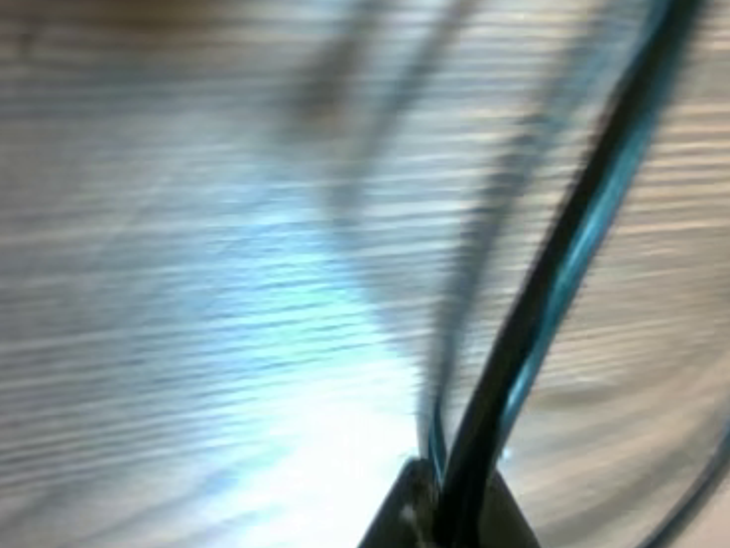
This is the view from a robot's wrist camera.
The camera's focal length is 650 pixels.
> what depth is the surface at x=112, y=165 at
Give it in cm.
About 11.7 cm
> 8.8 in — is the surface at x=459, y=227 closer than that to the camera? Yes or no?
Yes
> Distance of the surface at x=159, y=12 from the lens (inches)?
About 4.1 in
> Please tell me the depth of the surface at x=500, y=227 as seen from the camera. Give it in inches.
About 5.5 in
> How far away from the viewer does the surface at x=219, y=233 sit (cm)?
About 12.8 cm
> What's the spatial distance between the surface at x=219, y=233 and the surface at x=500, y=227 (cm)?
About 5.8 cm
